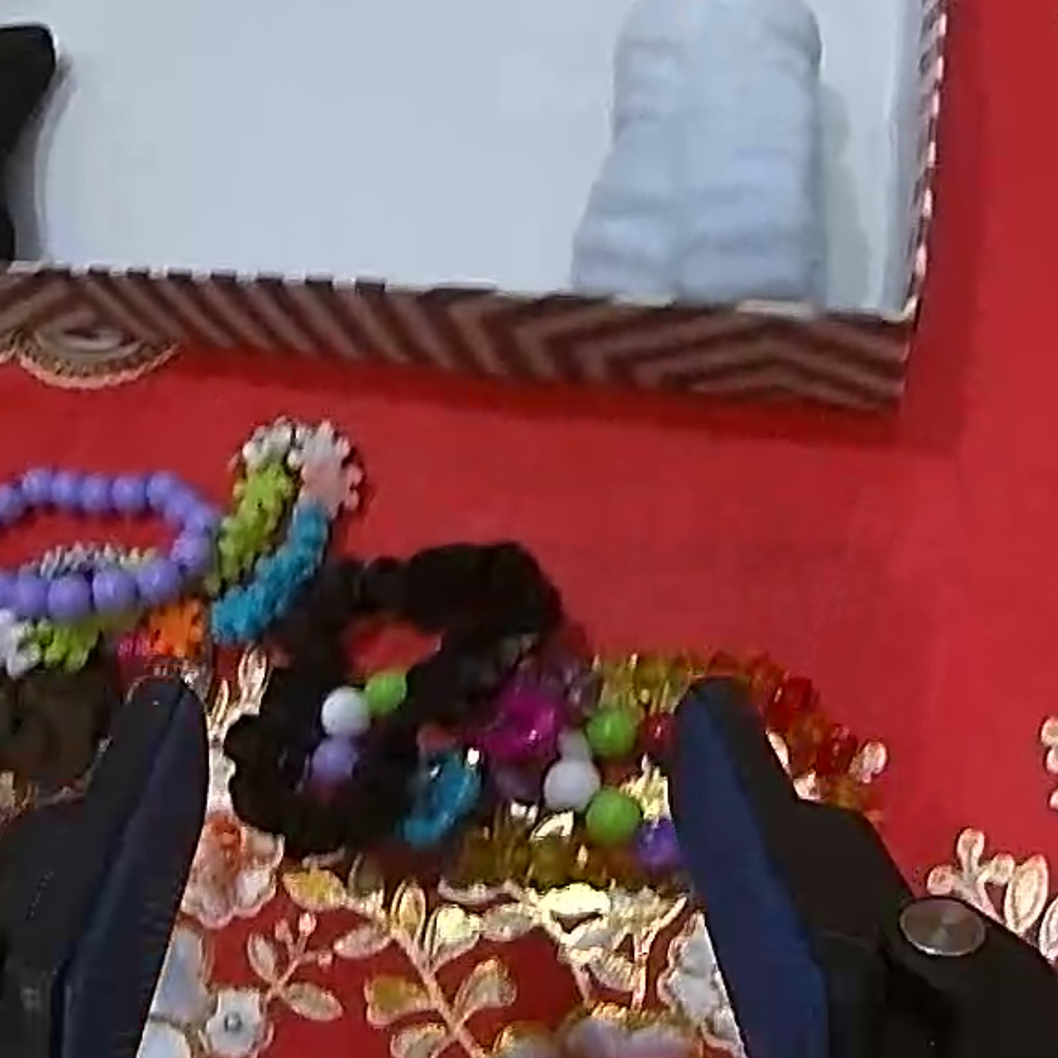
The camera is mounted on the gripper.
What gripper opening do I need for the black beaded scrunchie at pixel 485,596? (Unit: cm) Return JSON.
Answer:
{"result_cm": 6.7}
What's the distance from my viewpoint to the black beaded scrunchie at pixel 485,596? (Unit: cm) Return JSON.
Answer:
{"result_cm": 20.7}
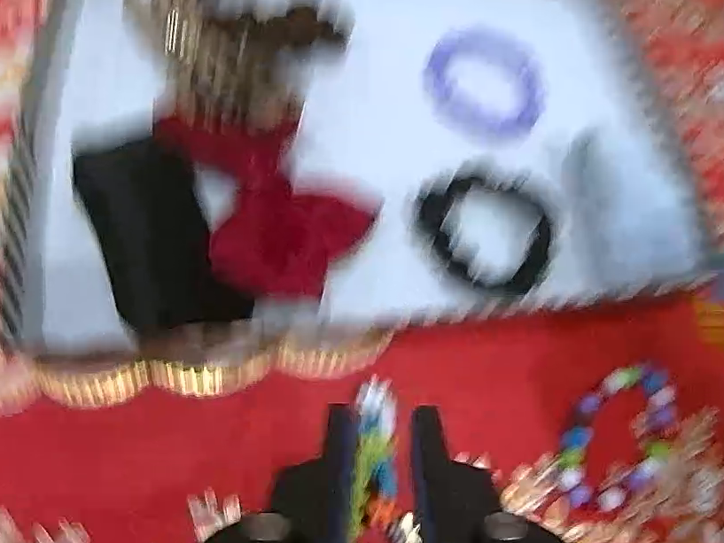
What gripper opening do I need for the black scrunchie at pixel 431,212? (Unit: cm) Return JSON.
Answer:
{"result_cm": 6.2}
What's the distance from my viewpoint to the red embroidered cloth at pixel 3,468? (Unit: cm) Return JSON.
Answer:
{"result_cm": 18.3}
